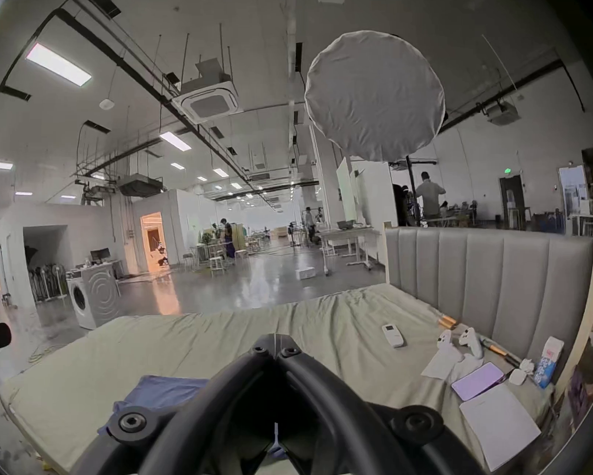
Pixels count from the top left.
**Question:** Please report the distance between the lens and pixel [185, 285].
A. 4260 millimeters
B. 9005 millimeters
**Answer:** A

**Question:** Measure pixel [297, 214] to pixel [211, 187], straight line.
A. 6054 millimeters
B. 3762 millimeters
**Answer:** B

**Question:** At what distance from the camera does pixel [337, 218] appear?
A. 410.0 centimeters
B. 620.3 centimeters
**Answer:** B

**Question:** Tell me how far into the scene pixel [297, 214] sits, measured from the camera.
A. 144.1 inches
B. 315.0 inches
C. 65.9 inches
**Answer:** B

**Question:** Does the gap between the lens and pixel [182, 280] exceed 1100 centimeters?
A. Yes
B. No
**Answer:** B

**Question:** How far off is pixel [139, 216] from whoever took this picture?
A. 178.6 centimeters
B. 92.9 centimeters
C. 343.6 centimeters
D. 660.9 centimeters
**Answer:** D

